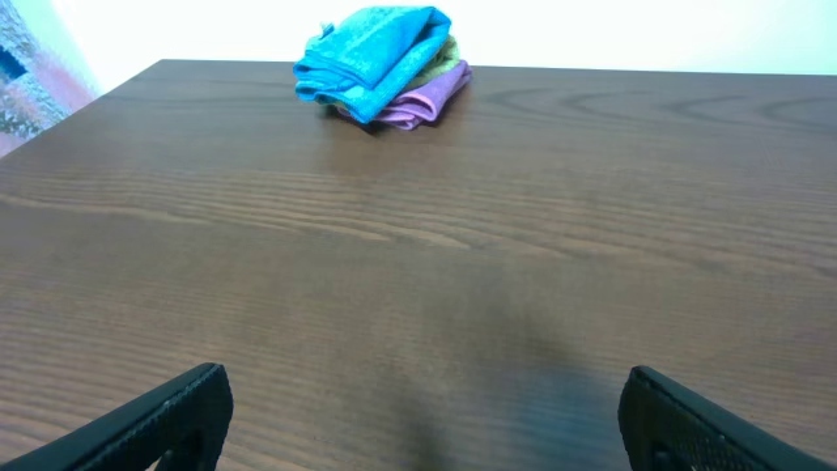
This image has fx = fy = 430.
**Is the bright blue cloth near 368,56 offset to the right relative to the end effector? Return a boolean.**
False

**Is the purple cloth near 413,109 misaligned with the gripper's forward direction by a distance of more than 0.02 metres? Return a boolean.**
False

**Would the fingertips undershoot the purple cloth near 413,109 if the gripper advanced 0.6 metres? Return a boolean.**
False

